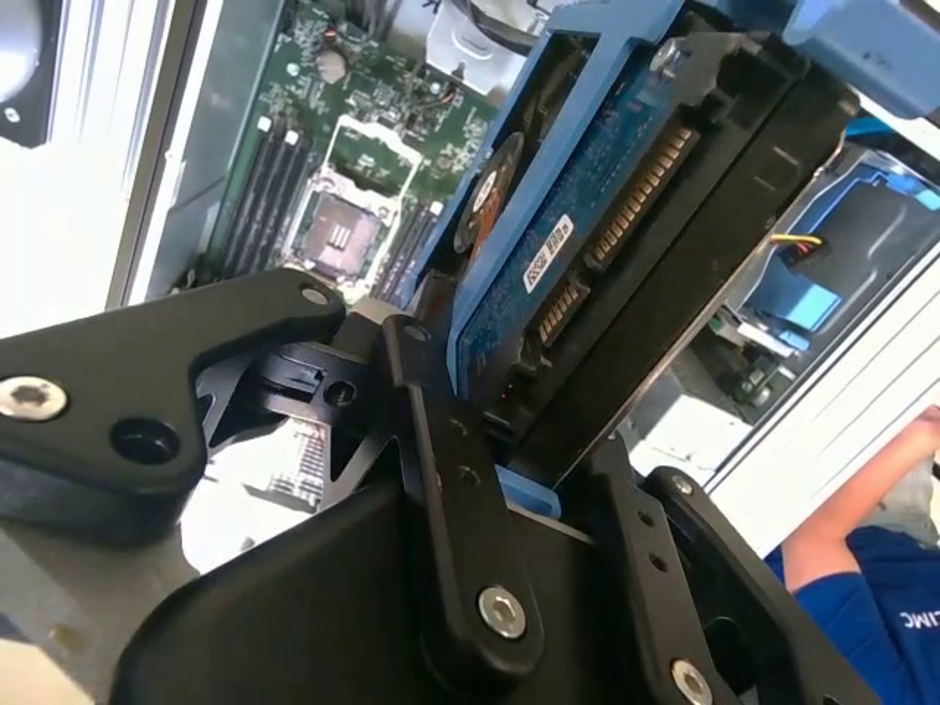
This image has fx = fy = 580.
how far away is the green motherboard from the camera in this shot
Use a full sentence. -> The z-distance from the camera to the green motherboard is 0.432 m.
